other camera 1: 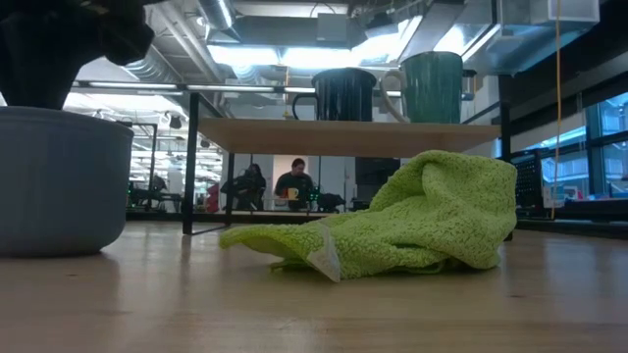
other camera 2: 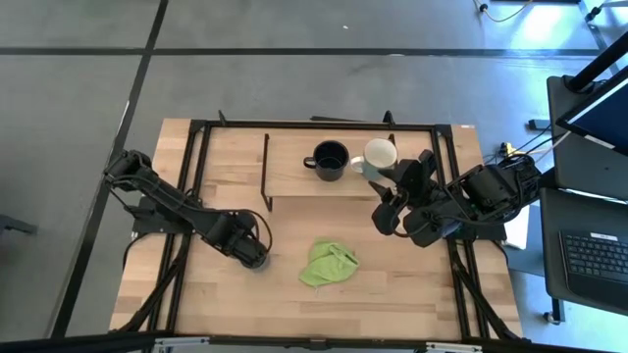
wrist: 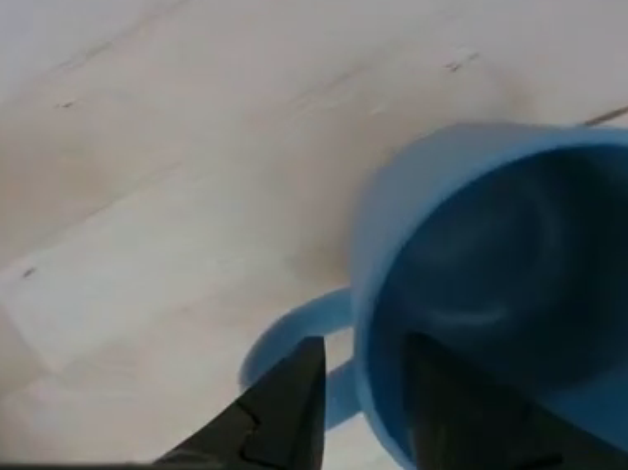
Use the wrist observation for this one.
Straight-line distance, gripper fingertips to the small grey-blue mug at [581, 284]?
about 4.0 inches
